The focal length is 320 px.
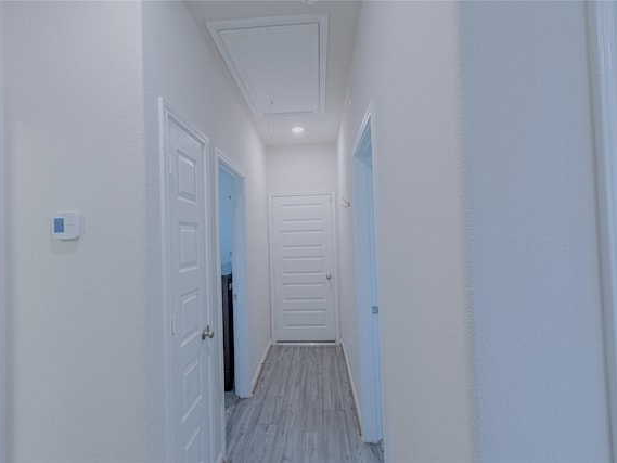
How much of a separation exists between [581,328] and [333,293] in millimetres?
3698

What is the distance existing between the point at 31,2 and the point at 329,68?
175 cm

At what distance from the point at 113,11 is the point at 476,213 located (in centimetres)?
156

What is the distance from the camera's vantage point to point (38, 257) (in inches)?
50.1

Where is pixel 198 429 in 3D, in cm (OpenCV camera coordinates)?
(-60, 109, 173)

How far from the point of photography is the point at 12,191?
1.28 m

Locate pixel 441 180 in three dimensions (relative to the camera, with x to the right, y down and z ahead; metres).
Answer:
(0.31, -0.12, 0.75)

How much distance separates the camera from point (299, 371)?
3475 mm

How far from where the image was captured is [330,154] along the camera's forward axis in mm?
4337

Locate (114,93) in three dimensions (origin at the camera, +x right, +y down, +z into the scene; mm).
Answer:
(-792, -561, 1276)

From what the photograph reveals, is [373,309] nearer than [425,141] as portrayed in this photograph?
No

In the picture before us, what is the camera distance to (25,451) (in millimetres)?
1258

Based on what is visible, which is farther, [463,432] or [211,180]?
[211,180]

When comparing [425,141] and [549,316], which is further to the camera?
[425,141]

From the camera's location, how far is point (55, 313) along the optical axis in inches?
49.8

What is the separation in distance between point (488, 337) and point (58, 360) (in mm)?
1539

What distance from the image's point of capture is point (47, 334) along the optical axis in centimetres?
127

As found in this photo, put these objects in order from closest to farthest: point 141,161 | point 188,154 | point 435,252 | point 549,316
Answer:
point 549,316 < point 435,252 < point 141,161 < point 188,154

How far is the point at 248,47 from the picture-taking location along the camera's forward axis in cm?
210

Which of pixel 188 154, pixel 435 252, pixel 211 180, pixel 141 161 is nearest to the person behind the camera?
pixel 435 252

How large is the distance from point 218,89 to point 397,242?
1.80 metres

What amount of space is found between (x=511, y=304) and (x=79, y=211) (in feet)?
4.90

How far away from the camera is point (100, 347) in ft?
4.10
